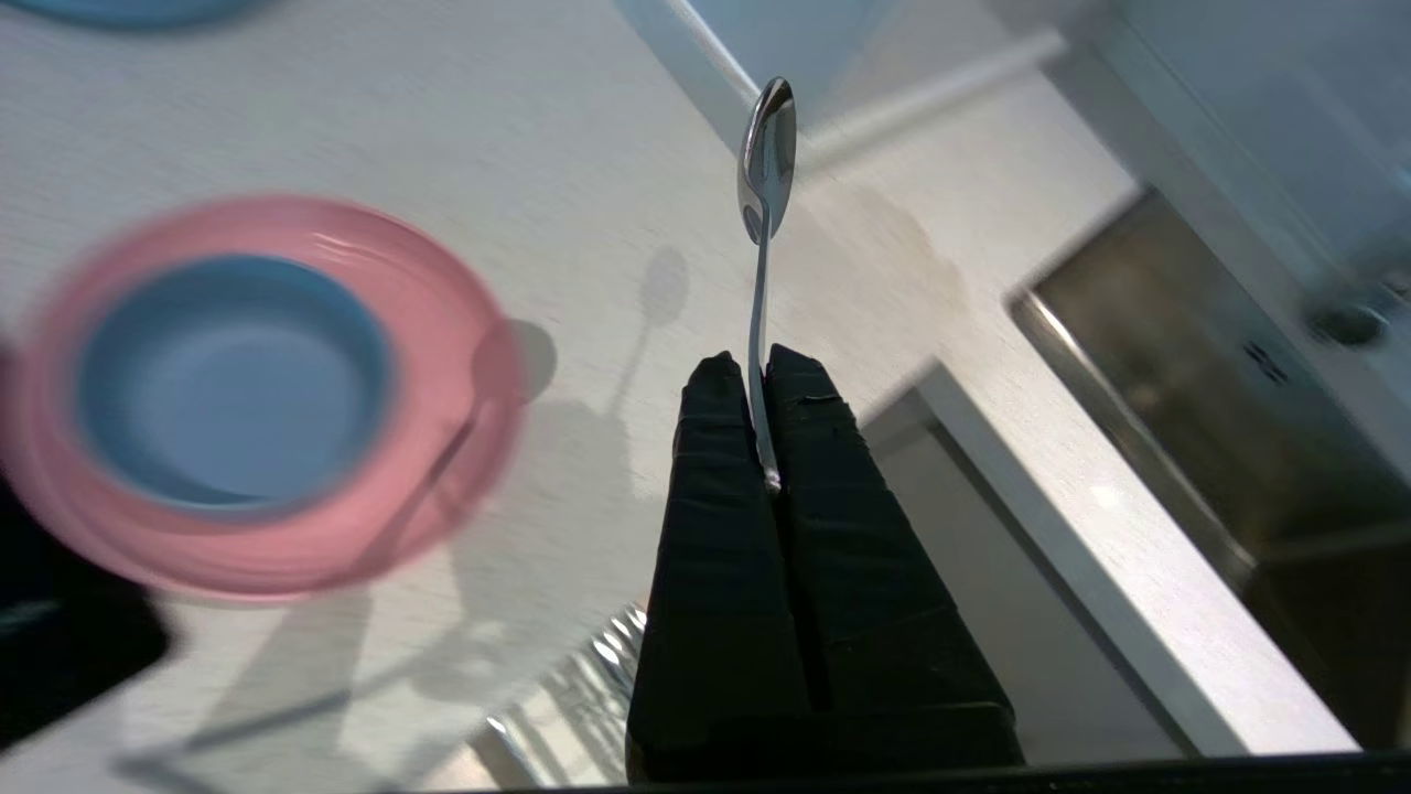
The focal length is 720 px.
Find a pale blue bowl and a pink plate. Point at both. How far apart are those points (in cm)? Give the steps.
Pale blue bowl: pixel (233, 376), depth ≈ 32.8 cm
Pink plate: pixel (276, 557), depth ≈ 31.0 cm
Gap across the image ≈ 8.5 cm
Depth gap = 32.8 − 31.0 = 1.8 cm
Distance = √(gap across the image² + depth gap²) = √(8.5² + 1.8²) = 8.7 cm
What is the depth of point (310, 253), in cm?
35.9
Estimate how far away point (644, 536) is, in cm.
38.2
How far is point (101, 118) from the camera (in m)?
0.355
